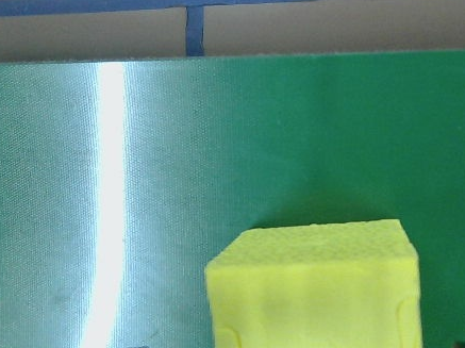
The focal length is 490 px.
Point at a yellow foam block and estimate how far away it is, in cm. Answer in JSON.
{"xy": [317, 332], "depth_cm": 13.8}
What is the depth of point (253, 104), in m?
0.19
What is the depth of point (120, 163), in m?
0.20
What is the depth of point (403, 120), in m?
0.18
